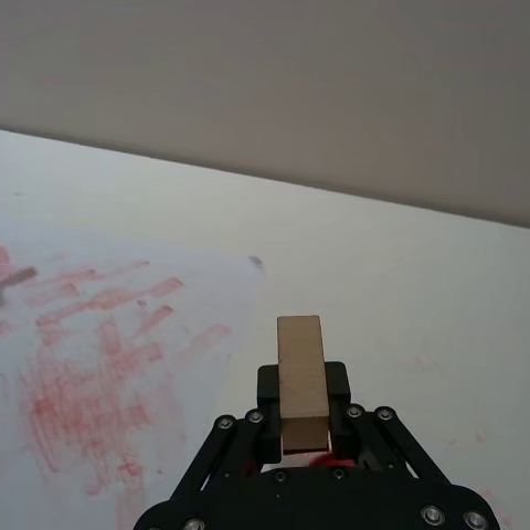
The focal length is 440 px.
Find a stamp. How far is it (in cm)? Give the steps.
Location: (304, 381)
Edge pixels: (301, 316), (306, 452)
Apparent size = √((306 − 301)² + (452 − 316)²) = 136 px
Actual size ≈ 5.1 cm
Distance from the camera = focal length × actual size ÷ apparent size = 440 × 5.1 ÷ 136 = 16.5 cm
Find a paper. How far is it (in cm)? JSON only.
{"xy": [82, 331], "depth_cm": 28.4}
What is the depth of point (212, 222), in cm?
37.0
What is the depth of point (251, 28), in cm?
34.3
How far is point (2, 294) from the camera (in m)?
0.304
